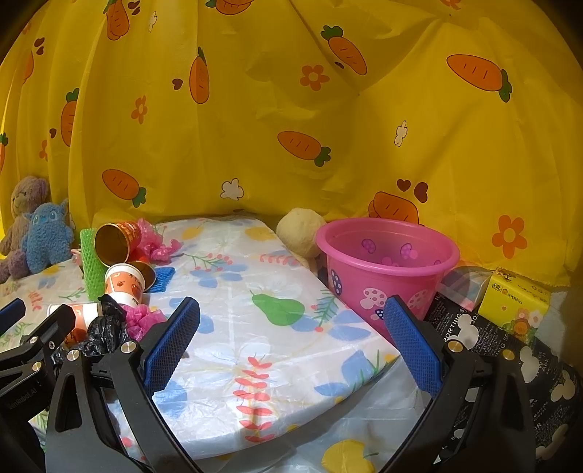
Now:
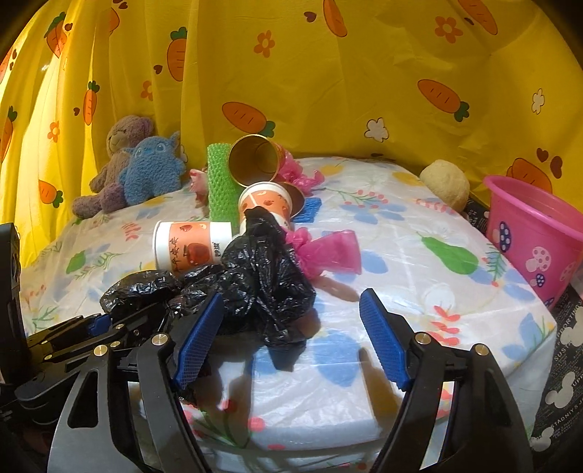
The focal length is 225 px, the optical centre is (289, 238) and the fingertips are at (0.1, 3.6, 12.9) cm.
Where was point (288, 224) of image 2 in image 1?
[137, 299]
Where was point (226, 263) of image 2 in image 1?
[88, 337]
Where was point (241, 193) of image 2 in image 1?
[105, 273]
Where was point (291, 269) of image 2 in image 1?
[126, 340]
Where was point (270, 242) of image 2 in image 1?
[116, 319]
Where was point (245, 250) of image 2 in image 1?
[97, 328]
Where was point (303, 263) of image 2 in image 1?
[139, 333]
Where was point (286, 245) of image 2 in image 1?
[126, 322]
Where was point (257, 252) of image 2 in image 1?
[105, 329]
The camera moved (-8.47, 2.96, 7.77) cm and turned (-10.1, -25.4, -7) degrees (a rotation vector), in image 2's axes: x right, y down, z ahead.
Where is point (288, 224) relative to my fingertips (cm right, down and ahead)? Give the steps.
Match in image 1: (137, 299)
Lens distortion: too large to triangulate
Depth ≈ 25.0 cm
Right of the camera = (x - centre x) · depth / focal length = (288 - 289) · 25.0 / 225 = -0.1 cm
Down from the camera = (y - centre y) · depth / focal length = (224 - 238) · 25.0 / 225 = -1.6 cm
From the fingertips = (right, down, depth) - fingertips = (-0.1, -1.6, 25.0) - (0.1, 3.6, 12.9) = (-0.2, -5.2, 12.1) cm
Would the fingertips close on that exact spot? no
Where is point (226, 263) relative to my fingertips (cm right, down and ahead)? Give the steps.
Match in image 1: (88, 337)
Lens distortion: too large to triangulate
Depth ≈ 15.2 cm
Right of the camera = (x - centre x) · depth / focal length = (226 - 289) · 15.2 / 225 = -4.3 cm
Down from the camera = (y - centre y) · depth / focal length = (263 - 238) · 15.2 / 225 = 1.7 cm
From the fingertips = (right, down, depth) - fingertips = (-4.3, 1.7, 15.2) - (0.1, 3.6, 12.9) = (-4.4, -1.9, 2.3) cm
Would the fingertips close on that exact spot? no
